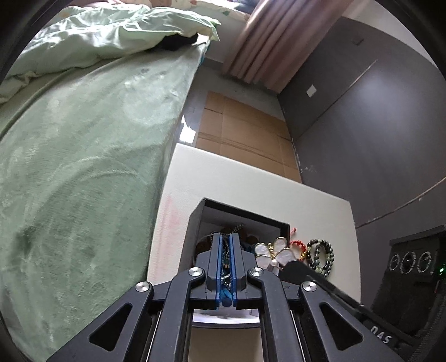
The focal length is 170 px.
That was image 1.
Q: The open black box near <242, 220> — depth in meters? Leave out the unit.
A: 0.179
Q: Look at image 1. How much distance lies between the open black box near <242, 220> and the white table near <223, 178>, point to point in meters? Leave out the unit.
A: 0.082
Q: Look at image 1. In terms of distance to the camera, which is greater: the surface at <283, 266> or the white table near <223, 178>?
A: white table near <223, 178>
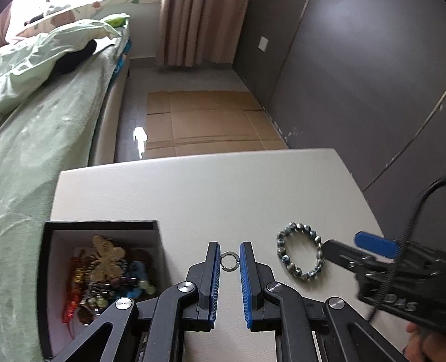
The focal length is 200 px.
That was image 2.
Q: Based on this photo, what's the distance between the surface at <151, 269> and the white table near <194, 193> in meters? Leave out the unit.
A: 0.096
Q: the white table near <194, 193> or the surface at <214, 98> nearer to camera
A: white table near <194, 193>
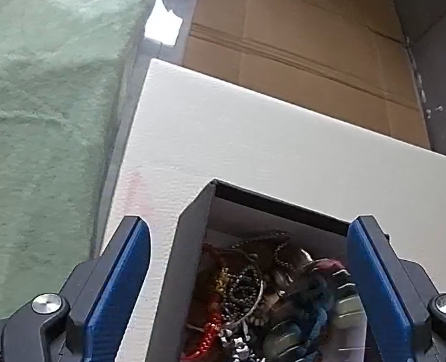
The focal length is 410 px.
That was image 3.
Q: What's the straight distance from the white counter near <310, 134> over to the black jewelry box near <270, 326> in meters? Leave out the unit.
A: 0.147
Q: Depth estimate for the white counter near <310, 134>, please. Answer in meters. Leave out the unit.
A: 0.289
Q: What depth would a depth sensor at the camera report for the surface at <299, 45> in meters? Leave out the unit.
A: 0.970
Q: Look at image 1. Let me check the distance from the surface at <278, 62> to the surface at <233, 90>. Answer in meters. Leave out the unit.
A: 0.477
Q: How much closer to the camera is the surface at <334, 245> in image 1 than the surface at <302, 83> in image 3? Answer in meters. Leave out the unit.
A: 0.640
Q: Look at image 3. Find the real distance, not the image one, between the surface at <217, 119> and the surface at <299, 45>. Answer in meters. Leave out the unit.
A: 0.788
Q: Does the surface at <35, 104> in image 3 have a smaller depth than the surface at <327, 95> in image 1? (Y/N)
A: Y.
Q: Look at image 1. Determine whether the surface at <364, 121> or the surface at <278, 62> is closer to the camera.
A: surface at <364, 121>
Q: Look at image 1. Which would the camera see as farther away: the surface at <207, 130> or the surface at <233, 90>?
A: surface at <233, 90>
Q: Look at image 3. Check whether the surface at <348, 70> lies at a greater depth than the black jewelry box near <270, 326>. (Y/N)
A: Y.
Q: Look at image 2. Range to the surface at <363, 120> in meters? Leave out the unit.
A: 0.542
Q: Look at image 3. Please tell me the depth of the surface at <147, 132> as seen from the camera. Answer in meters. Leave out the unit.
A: 0.243
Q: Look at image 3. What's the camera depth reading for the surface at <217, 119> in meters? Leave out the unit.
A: 0.265
